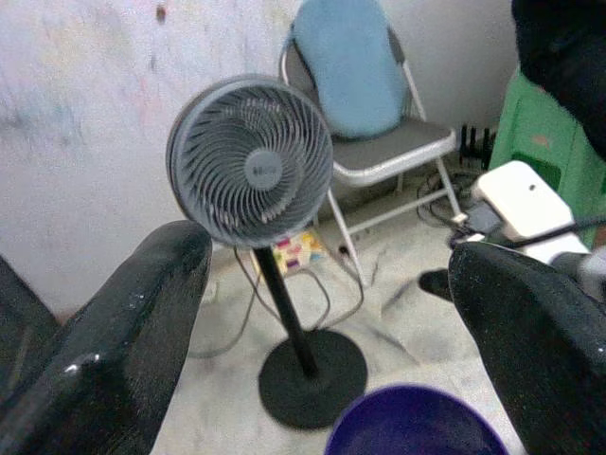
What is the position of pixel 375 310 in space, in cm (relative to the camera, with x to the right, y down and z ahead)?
(20.5, 24.6, 114.4)

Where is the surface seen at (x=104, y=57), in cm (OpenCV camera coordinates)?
(-54.9, -46.4, 104.5)

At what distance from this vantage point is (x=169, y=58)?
1109 mm

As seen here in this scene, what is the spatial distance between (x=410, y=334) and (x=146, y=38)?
1096 millimetres

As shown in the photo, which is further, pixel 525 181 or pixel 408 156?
pixel 408 156

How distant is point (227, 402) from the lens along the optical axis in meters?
1.010

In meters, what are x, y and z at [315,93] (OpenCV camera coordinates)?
(0.030, -0.421, 1.209)

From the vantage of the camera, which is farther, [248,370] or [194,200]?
[248,370]

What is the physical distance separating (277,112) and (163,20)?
716mm

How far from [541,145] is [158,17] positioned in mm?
1077

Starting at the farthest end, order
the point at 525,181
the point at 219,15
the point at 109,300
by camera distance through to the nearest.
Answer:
the point at 219,15, the point at 525,181, the point at 109,300

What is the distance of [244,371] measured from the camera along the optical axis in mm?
1077

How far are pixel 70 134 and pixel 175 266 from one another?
123.3 centimetres

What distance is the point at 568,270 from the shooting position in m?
0.243

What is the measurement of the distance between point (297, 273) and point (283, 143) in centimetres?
79.2

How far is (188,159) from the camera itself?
536mm

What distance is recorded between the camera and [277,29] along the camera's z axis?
1188mm

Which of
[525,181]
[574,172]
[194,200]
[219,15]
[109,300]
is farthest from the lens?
[219,15]

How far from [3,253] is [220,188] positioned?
0.984 meters

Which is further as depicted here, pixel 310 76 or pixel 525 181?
pixel 310 76

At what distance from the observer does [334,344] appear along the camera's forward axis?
1064 mm

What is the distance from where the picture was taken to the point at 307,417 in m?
0.920

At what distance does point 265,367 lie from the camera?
3.442 feet
